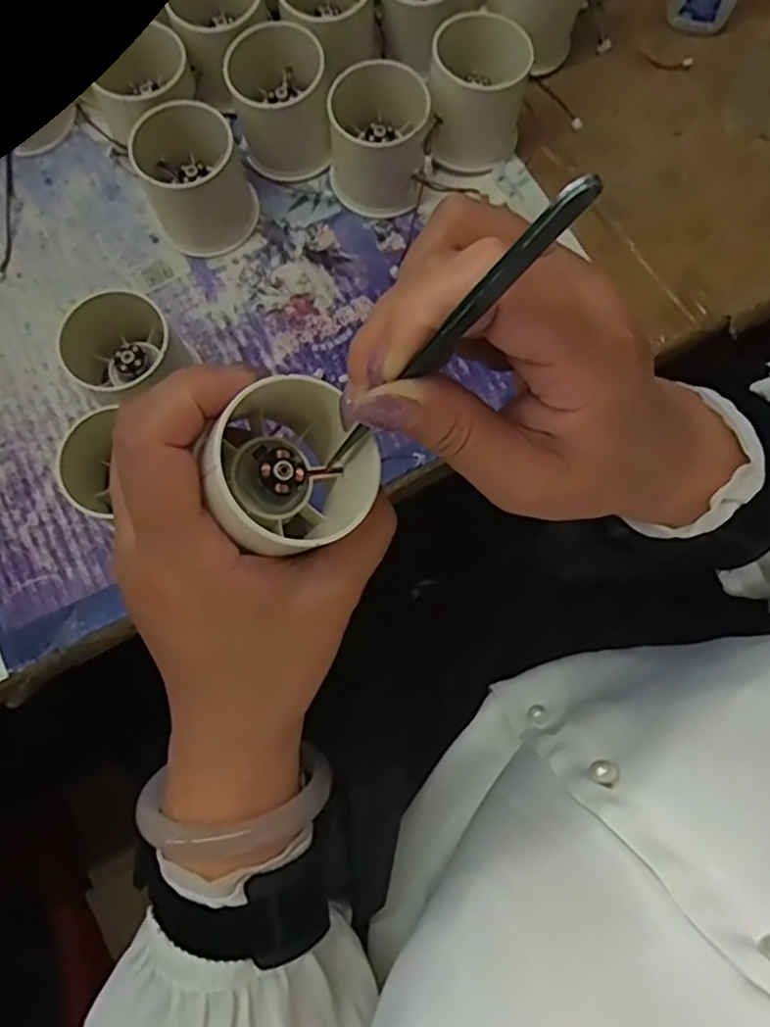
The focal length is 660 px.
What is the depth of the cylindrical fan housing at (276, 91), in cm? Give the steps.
Endpoints: (269, 21), (290, 182)
Actual span ≈ 8.7 cm
Span in the image = √((290 - 269)² + (182 - 21)²) = 162 px
Depth = focal length × actual span / span in the image = 660 × 8.7 / 162 = 35.4 cm
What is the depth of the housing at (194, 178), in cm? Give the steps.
Endpoints: (164, 102), (225, 254)
Actual span ≈ 8.6 cm
Span in the image = √((225 - 164)² + (254 - 102)²) = 164 px
Depth = focal length × actual span / span in the image = 660 × 8.6 / 164 = 34.6 cm
